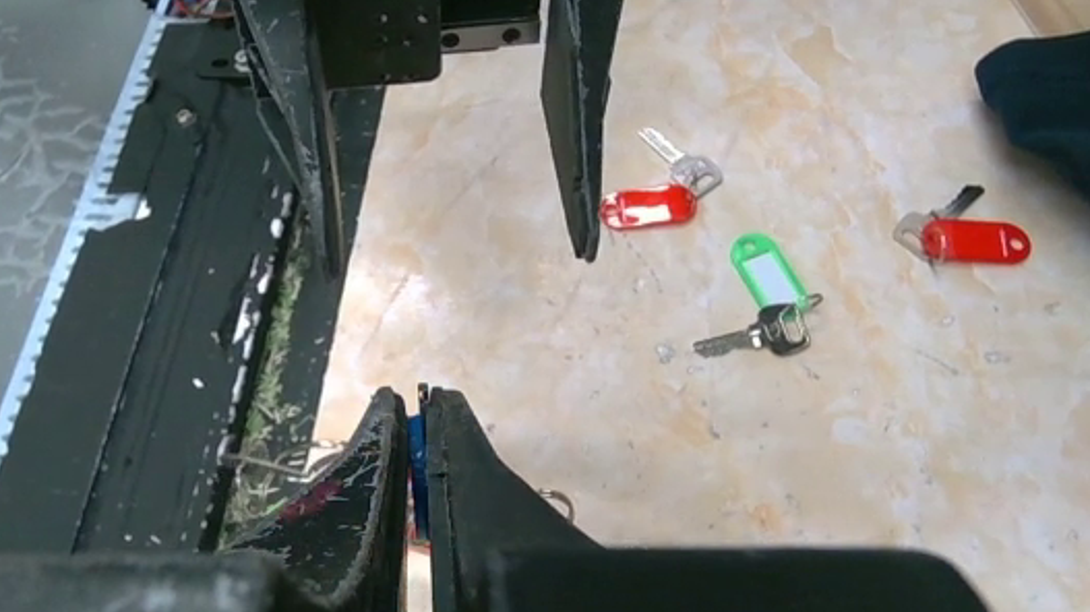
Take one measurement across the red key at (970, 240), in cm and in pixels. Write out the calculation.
Real size ≈ 5.0 cm
Edge pixels: (923, 239), (1030, 243)
Size in the image = √((1030 - 923)² + (243 - 239)²) = 107 px
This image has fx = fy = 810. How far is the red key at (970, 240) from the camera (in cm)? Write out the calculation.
Distance = focal length · real size / size in the image = 810 · 5.0 / 107 = 37.9 cm
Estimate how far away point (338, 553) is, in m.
0.077
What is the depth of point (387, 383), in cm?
39.8
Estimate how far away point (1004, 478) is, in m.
0.339
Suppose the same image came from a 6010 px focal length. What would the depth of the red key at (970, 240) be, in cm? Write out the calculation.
Distance = focal length · real size / size in the image = 6010 · 5.0 / 107 = 280.8 cm
